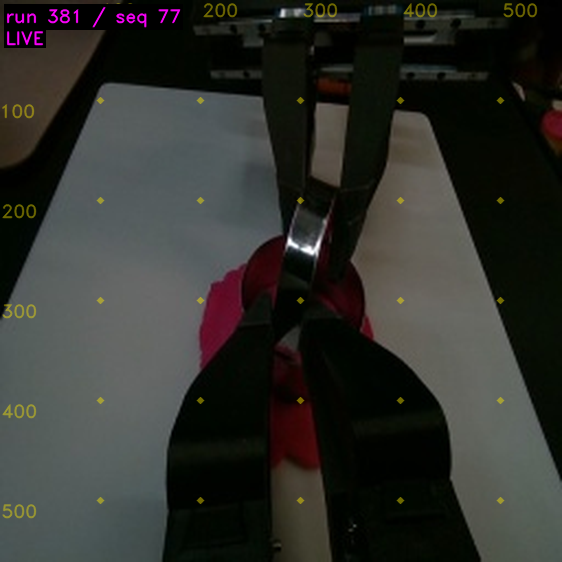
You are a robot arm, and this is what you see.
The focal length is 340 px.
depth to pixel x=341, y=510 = 0.101 metres.
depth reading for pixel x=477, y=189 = 0.214 metres.
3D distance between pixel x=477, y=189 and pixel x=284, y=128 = 0.137 metres.
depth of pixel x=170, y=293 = 0.161 metres.
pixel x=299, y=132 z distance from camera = 0.151 metres.
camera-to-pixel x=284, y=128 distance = 0.152 metres.
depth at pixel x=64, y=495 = 0.120 metres.
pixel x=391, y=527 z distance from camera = 0.066 metres.
